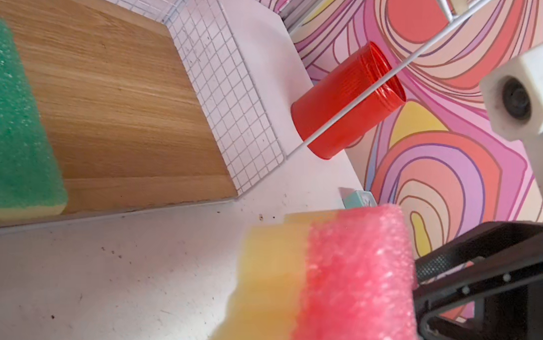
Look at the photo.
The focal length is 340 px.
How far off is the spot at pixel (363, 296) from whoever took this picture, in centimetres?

7 cm

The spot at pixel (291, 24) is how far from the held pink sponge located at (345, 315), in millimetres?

775 mm

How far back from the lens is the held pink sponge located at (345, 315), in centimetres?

7 cm

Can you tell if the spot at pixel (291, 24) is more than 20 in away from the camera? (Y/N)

Y

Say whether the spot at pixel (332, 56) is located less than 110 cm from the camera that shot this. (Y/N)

Y

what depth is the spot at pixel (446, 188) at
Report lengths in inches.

23 in

